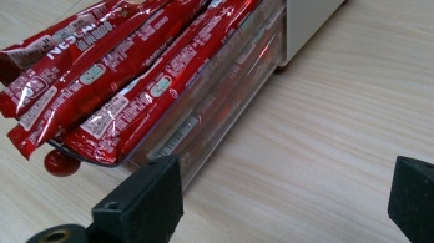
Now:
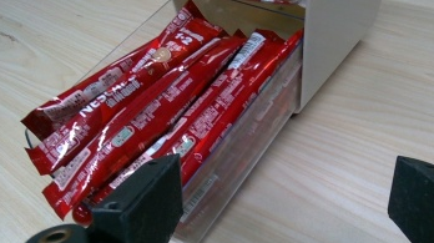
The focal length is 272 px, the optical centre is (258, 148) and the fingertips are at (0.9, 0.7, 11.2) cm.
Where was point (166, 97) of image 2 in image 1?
[140, 35]
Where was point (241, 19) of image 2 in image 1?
out of view
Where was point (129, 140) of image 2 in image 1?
[99, 78]
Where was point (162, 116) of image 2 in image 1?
[136, 56]
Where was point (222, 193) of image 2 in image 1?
[204, 142]
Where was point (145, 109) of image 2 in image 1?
[117, 46]
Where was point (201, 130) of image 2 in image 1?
[178, 69]
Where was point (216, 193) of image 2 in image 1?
[196, 140]
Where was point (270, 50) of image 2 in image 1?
out of view
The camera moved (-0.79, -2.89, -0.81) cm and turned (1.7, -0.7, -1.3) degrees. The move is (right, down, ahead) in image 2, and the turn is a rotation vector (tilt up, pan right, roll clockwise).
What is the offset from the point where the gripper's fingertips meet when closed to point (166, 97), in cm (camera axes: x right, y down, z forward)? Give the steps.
In image 1: (140, 35)
Lens distortion: small
Corrected for the turn = (140, 35) rotated by (-1.7, 0.7, 1.3) degrees = (148, 42)
Parallax in y = 42 - 97 = -55 px
Pixels from centre = 42 - 148 = -106 px
Depth = (focal length × move down - pixels from centre × move ahead) / parallax = (272 × (-2.89) - (-106) × (-0.81)) / (-55) = (-786.08 - 85.86) / (-55) = -871.94 / (-55) = 15.9 cm
Right of the camera = (x - centre x) × depth / focal length = (166 - 258) × 15.9 / 272 = -5.4 cm
Down from the camera = (y - centre y) × depth / focal length = (97 - 148) × 15.9 / 272 = -3.0 cm
Offset = (right, down, depth) - fingertips = (-5.4, -3.0, 15.9) - (0.9, 0.7, 11.2) = (-6.3, -3.7, 4.7) cm
If I closed now, would that point be between the fingertips? no
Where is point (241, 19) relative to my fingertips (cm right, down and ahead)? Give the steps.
In image 1: out of view, so can't triangulate
Depth by eye ≈ 20.2 cm
Right of the camera = (x - centre x) × depth / focal length = (241 - 258) × 20.2 / 272 = -1.3 cm
Down from the camera = (y - centre y) × depth / focal length = (19 - 148) × 20.2 / 272 = -9.6 cm
Offset = (right, down, depth) - fingertips = (-1.3, -9.6, 20.2) - (0.9, 0.7, 11.2) = (-2.2, -10.3, 9.0) cm
If I closed now, would that point be between the fingertips? no
